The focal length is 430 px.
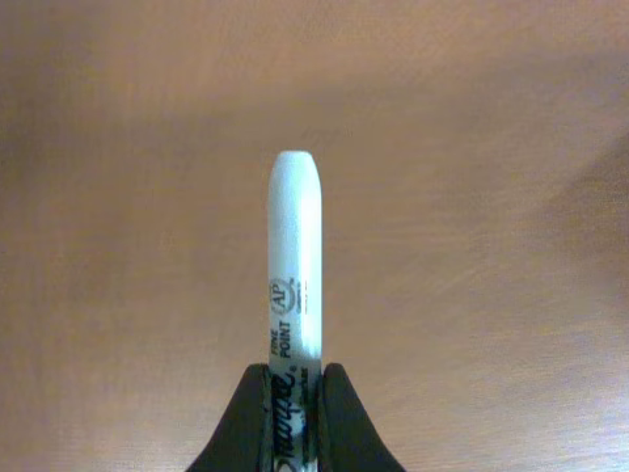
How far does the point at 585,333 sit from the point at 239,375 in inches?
7.99

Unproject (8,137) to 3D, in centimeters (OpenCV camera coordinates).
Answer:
(-20.5, -6.6, 27.7)

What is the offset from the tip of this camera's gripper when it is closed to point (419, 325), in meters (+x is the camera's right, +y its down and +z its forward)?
(0.065, 0.019, 0.157)

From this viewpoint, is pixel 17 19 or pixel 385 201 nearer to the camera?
pixel 385 201

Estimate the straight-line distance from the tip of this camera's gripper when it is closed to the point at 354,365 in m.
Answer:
0.165

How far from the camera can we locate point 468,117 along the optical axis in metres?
0.258

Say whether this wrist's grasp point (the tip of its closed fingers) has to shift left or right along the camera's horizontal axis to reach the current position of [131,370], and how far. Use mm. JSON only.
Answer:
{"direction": "left", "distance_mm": 110}

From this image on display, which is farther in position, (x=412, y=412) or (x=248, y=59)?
(x=248, y=59)

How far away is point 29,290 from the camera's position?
0.269 metres

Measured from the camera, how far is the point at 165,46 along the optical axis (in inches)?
10.78

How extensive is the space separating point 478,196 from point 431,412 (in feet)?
0.425

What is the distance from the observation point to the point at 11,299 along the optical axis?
0.883 feet

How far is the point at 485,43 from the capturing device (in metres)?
0.261

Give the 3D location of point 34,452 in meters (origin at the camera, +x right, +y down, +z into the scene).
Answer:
(-0.177, 0.137, 0.261)

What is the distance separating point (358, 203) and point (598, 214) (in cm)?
13.9

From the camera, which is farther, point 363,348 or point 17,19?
point 17,19

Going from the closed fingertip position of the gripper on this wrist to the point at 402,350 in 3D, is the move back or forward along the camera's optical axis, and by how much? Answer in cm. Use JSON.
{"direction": "forward", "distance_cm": 15.6}

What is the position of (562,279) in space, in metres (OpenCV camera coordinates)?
(0.144, 0.025, 0.249)

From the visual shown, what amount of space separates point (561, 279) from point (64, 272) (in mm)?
304

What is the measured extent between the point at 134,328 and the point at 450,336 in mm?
192

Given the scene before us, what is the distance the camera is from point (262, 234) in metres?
0.261

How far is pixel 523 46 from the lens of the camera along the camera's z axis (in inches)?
10.20

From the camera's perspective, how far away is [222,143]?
0.876 feet

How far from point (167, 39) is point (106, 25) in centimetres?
4.4

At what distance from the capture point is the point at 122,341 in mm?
262
